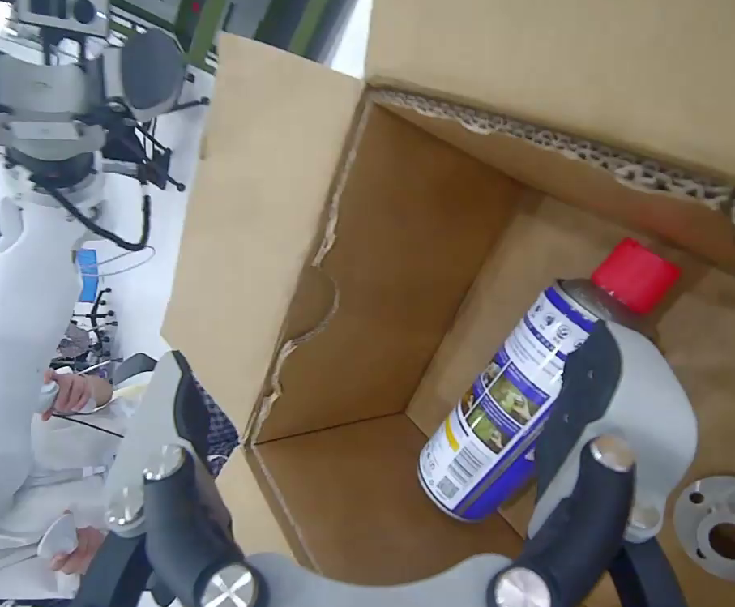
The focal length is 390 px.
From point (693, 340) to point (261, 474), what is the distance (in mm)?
265

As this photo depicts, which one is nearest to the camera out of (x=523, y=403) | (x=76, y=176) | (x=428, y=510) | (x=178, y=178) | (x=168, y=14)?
(x=523, y=403)

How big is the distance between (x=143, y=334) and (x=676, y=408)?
11.216 feet

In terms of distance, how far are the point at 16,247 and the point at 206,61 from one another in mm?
1353

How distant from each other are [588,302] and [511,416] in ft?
0.236

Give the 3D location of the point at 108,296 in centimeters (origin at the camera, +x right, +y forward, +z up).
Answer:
(-240.0, 366.4, 5.3)

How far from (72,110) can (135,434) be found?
29.0 centimetres

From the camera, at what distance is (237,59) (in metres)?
0.229

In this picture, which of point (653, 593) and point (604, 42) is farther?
point (604, 42)

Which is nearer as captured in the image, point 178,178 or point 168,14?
point 168,14

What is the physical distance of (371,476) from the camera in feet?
0.866

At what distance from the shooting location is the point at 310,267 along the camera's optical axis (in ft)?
0.703

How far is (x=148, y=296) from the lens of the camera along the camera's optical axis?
2922 millimetres

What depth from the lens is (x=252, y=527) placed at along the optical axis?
230 millimetres

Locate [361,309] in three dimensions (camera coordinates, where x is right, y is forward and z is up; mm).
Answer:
(-6, 252, -5)

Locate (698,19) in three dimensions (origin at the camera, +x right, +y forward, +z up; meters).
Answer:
(0.068, 0.074, 0.059)

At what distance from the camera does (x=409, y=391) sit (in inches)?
13.34

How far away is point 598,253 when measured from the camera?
0.771 feet

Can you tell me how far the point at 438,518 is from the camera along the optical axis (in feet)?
0.824

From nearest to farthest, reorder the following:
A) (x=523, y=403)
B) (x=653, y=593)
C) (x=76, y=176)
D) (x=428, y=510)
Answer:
(x=653, y=593), (x=523, y=403), (x=428, y=510), (x=76, y=176)

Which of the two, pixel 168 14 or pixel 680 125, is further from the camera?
pixel 168 14

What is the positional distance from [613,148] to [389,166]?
4.70 inches

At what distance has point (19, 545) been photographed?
0.745m
